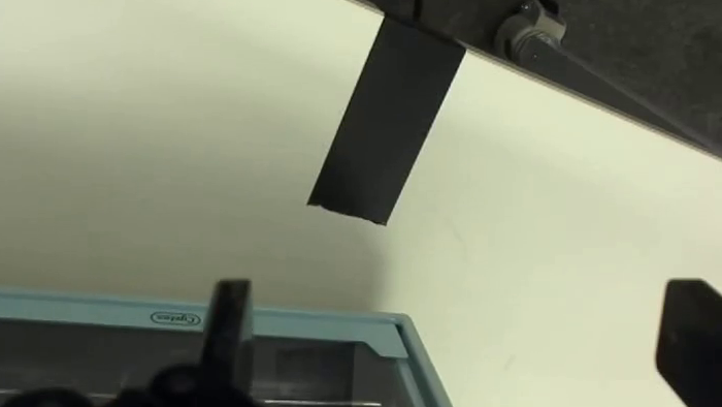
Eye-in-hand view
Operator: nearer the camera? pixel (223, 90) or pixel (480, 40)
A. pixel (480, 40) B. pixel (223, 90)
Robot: B
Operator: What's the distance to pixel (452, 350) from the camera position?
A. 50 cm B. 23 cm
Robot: A
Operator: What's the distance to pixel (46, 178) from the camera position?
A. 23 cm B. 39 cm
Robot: B
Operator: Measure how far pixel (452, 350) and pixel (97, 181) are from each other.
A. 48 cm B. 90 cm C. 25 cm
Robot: C
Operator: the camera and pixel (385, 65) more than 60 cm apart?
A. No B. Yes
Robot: A
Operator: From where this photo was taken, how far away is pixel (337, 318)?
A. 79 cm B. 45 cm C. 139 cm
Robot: B
